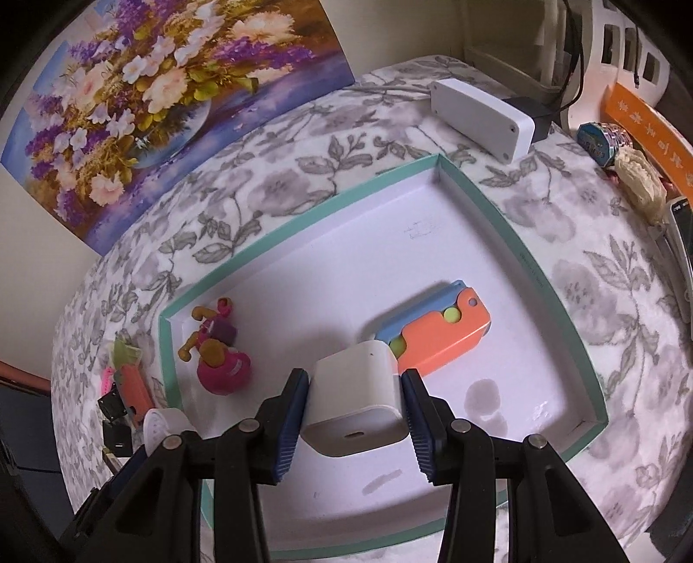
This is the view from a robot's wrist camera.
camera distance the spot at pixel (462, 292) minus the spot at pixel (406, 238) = -4.4 cm
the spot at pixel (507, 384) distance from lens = 14.6 cm
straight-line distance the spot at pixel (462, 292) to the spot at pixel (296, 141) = 25.5 cm
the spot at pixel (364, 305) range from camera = 18.8 cm
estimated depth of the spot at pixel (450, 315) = 15.1 cm
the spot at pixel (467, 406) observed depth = 14.9 cm
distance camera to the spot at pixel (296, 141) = 26.6 cm
